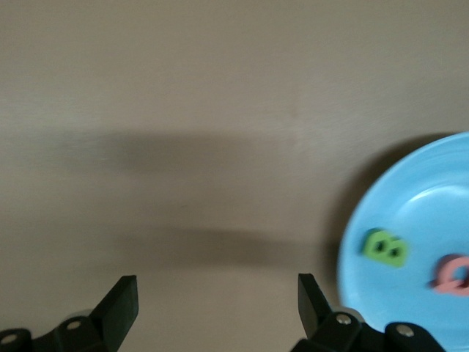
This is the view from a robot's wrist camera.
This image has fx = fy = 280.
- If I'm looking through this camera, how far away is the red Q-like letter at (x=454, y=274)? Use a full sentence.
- The distance between the lens and the red Q-like letter at (x=454, y=274) is 22.1 cm.
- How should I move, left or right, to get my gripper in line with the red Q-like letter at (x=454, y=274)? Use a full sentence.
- For alignment with the red Q-like letter at (x=454, y=274), the direction of travel is right.
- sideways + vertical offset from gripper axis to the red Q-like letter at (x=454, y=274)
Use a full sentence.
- The alignment correction needed for the red Q-like letter at (x=454, y=274) in the end effector's frame is 18.3 cm to the right and 2.3 cm down.
